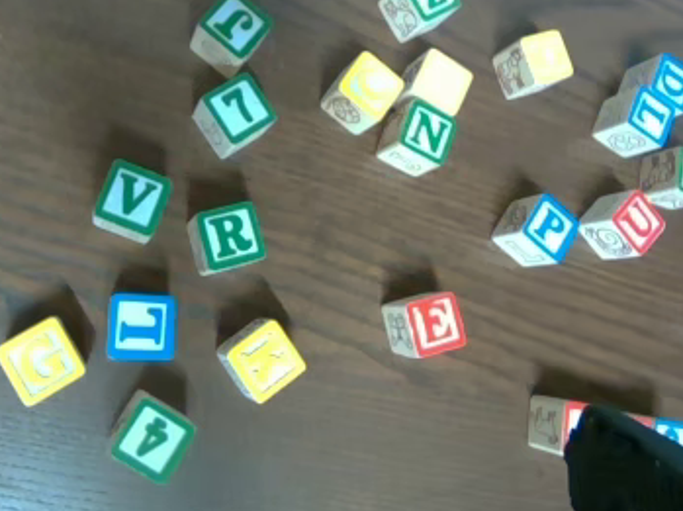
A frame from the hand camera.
1. lateral offset of the yellow cube at (42, 363) from the gripper fingers? Roughly is fine.
Left: 10 centimeters.
2. How far across, left or right, is the blue-edged block at (141, 312) from the jaws? Roughly is fine.
Left: 5 centimeters.
3. how much further forward from fingertips to the blue-edged block at (141, 312)
Roughly is fine.
18 centimeters.
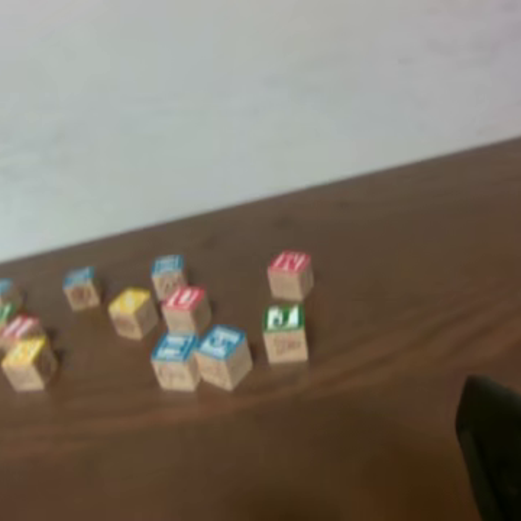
4. how much further forward from fingertips to the blue-edged block at (175, 346)
Roughly is fine.
22 centimeters.
